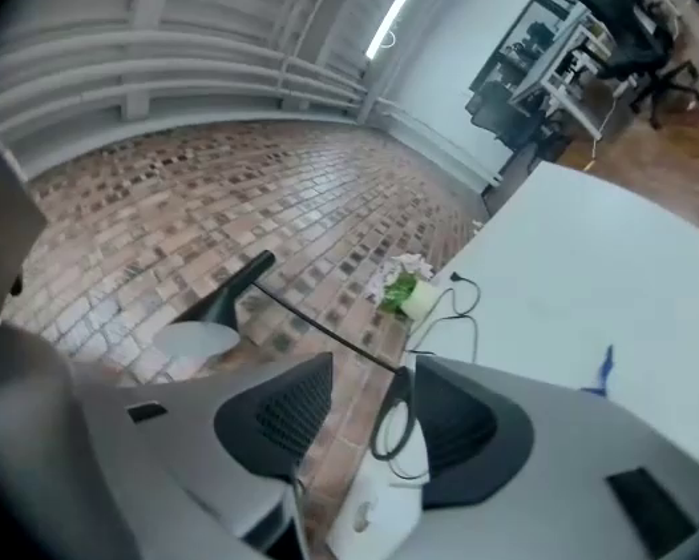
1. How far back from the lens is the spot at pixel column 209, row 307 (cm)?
The camera is 33 cm from the spot at pixel column 209, row 307.
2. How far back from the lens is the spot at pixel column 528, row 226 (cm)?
The camera is 30 cm from the spot at pixel column 528, row 226.
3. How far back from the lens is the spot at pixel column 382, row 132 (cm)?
The camera is 275 cm from the spot at pixel column 382, row 132.
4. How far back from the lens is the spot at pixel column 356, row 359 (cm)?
The camera is 52 cm from the spot at pixel column 356, row 359.
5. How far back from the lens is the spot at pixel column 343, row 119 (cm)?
The camera is 226 cm from the spot at pixel column 343, row 119.
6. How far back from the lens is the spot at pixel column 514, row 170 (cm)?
The camera is 202 cm from the spot at pixel column 514, row 170.
